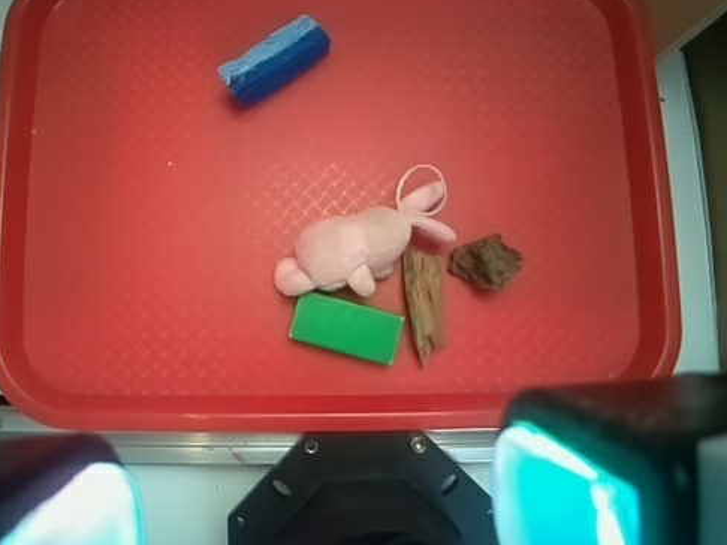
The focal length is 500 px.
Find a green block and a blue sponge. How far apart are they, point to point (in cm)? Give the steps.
Green block: pixel (346, 328), depth ≈ 29.2 cm
Blue sponge: pixel (272, 60), depth ≈ 29.5 cm
Offset in the image plane ≈ 16.7 cm
Depth offset = 29.5 - 29.2 = 0.3 cm
Total distance = √(offset in the image plane² + depth offset²) = √(16.7² + 0.3²) = 16.7 cm
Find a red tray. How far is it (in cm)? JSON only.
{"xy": [17, 222], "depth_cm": 30.0}
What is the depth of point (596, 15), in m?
0.320
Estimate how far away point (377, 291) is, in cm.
30.2
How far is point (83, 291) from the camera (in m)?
0.301
